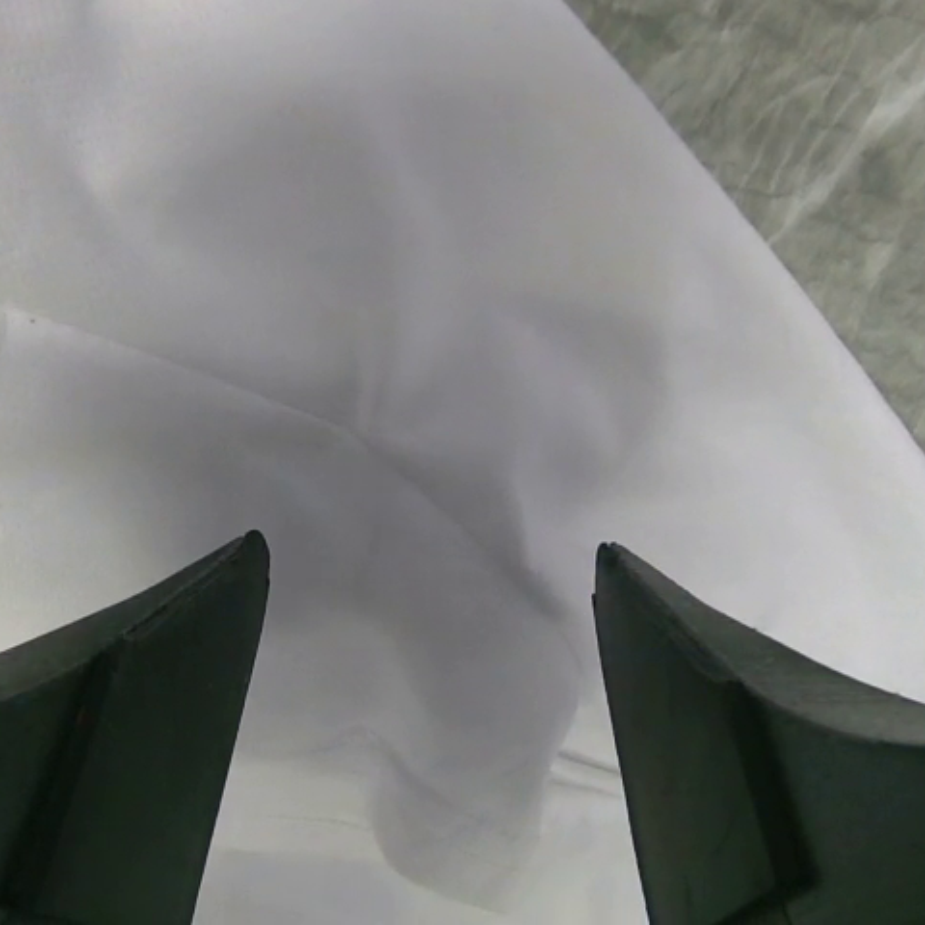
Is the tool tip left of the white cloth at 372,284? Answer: No
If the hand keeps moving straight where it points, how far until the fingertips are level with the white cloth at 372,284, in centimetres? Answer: 3.9 cm
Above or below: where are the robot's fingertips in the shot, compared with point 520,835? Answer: Above
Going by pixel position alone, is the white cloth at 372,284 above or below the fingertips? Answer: Above
